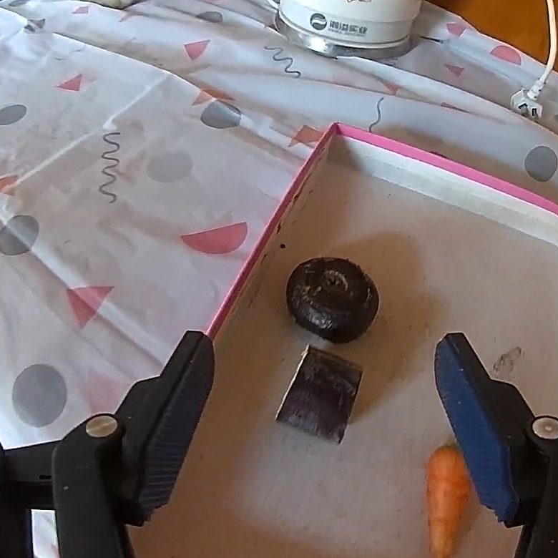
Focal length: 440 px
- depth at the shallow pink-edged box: 14.6 cm
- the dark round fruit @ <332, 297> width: 4.5 cm
